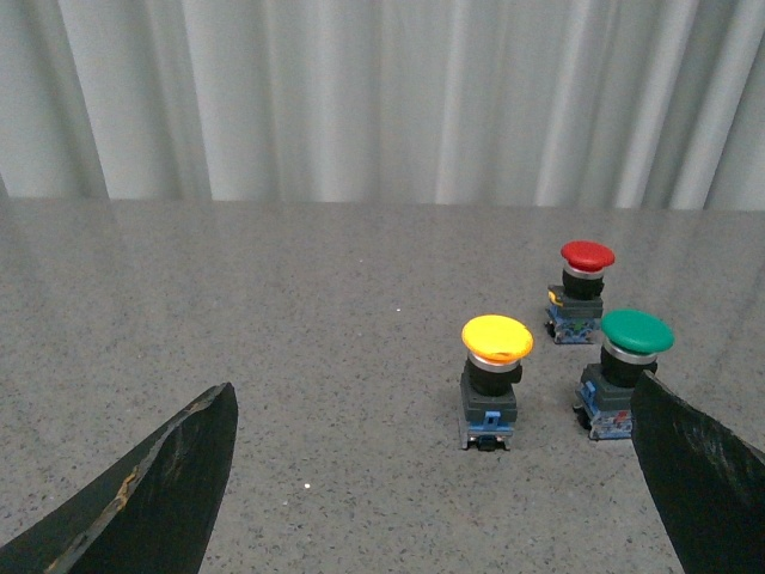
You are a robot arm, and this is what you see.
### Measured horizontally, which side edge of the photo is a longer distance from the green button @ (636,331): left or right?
Left

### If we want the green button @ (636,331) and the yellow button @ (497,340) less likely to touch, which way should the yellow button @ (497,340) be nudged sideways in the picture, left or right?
Left

